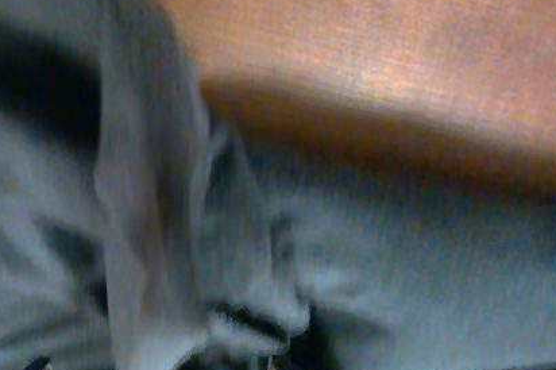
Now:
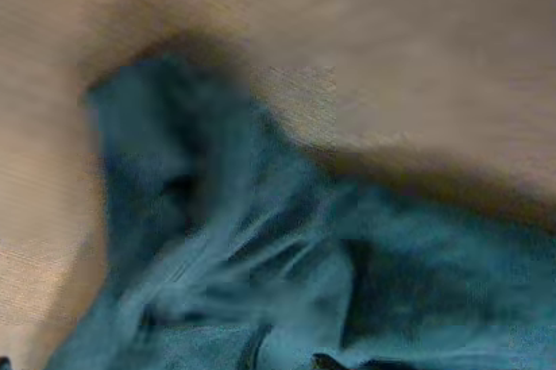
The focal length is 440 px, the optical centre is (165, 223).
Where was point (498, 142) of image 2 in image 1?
[528, 71]
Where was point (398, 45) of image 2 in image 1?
out of view
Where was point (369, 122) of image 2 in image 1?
[314, 71]
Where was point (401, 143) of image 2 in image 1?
[369, 94]
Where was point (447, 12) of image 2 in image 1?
out of view
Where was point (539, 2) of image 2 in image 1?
out of view
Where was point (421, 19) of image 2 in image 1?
out of view
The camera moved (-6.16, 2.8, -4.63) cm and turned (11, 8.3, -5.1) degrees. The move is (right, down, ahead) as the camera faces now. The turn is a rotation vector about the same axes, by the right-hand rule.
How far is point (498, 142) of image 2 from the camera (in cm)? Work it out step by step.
Same point in image 1: (528, 71)
Lens distortion: small
Corrected for the turn = (528, 71) rotated by (-11, -8.3, 5.1) degrees = (428, 196)
Disparity in x = 428 − 498 = -70 px
Pixels from centre = 428 − 165 = 263 px
Depth = (focal length × move right − pixels from centre × move ahead) / disparity = (440 × (-6.16) − 263 × (-4.63)) / (-70) = (-2710.4 − (-1217.69)) / (-70) = -1492.71 / (-70) = 21.3 cm
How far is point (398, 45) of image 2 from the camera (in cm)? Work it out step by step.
Same point in image 1: out of view, so can't triangulate
Depth by eye ≈ 18.0 cm
